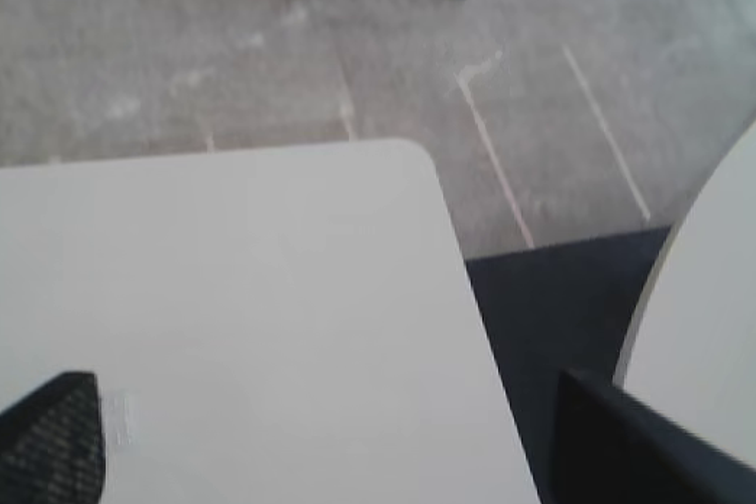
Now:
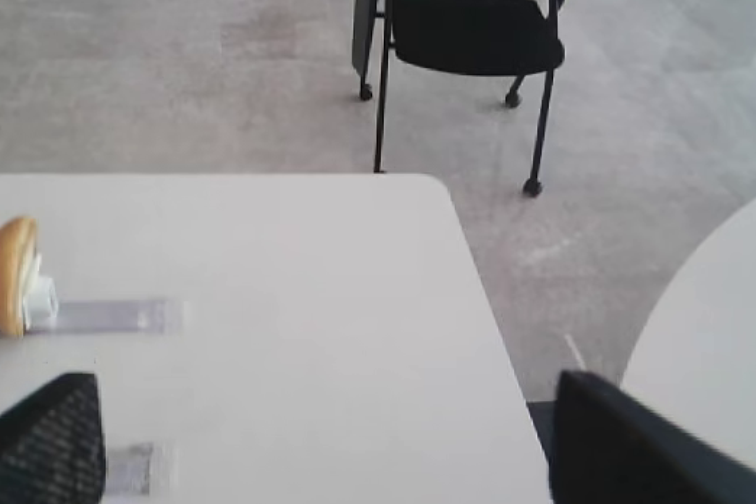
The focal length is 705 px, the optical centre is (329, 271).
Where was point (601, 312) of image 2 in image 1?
[531, 141]
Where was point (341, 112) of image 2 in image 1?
out of view
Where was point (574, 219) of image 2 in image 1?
[507, 24]
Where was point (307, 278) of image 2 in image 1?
[278, 328]
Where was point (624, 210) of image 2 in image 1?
[560, 11]
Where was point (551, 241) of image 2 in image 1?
[483, 54]
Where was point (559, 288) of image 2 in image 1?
[490, 115]
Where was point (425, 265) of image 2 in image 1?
[416, 290]
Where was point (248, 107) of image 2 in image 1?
out of view
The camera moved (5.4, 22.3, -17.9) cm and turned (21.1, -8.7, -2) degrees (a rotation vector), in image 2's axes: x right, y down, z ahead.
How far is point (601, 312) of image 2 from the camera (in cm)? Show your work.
Same point in image 1: (531, 141)
Lens distortion: small
Without the rotation = (531, 141) rotated by (-21.1, 8.7, 2) degrees = (655, 414)
Parallax in y = 414 - 312 = 102 px
Pixels from centre = 414 - 271 = 143 px
Depth = (focal length · move down - pixels from centre · move ahead) / parallax = (705 · 22.3 - 143 · (-17.9)) / 102 = (15721.5 - (-2559.7)) / 102 = 18281.2 / 102 = 179.2 cm
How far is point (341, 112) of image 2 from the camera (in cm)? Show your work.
Same point in image 1: out of view, so can't triangulate
Estimated depth ≈ 240.3 cm
